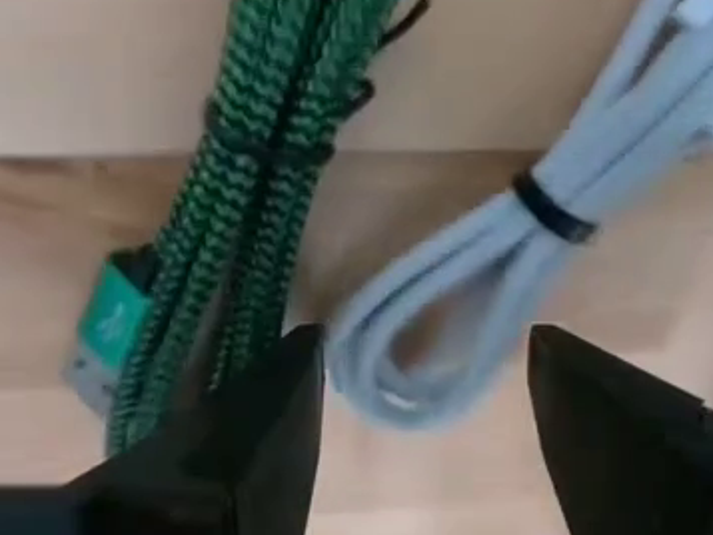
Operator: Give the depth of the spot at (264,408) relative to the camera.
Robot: 0.075 m
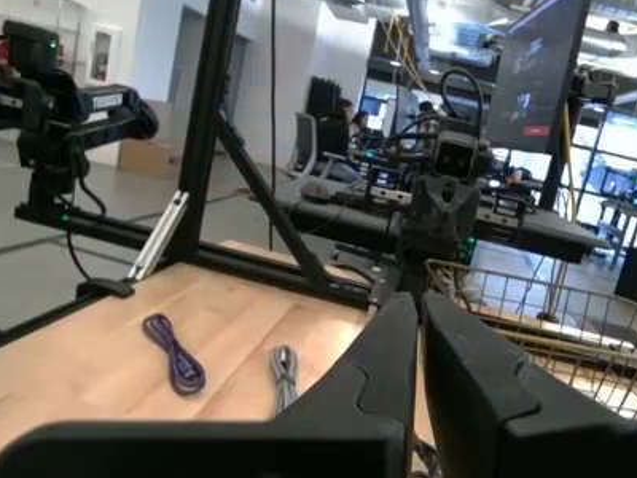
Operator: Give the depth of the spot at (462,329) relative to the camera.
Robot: 0.085 m
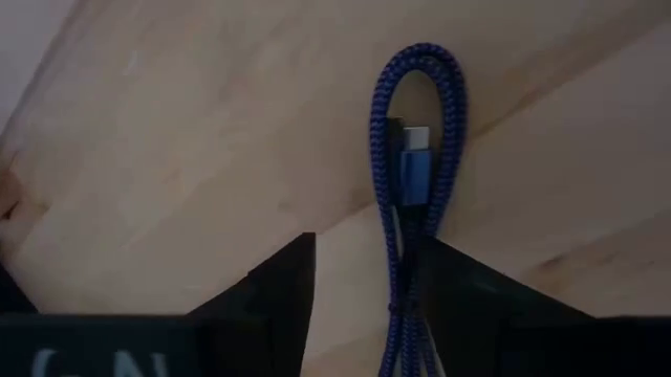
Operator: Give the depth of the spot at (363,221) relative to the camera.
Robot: 0.131 m
